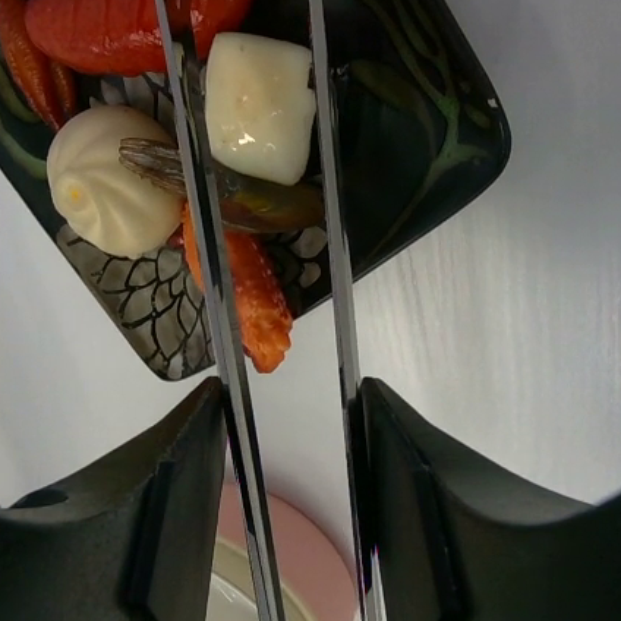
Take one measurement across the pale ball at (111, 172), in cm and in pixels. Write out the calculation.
Actual size ≈ 5.8 cm
Endpoints: (98, 104), (128, 256)
Apparent size = √((128 - 98)² + (256 - 104)²) = 155 px
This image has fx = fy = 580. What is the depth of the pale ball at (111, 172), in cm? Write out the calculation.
Depth = focal length × actual size / apparent size = 580 × 5.8 / 155 = 21.7 cm
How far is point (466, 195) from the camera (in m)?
0.161
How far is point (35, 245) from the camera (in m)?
0.315
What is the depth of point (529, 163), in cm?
17.4
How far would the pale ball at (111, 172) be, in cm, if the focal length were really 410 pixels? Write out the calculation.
Depth = focal length × actual size / apparent size = 410 × 5.8 / 155 = 15.3 cm
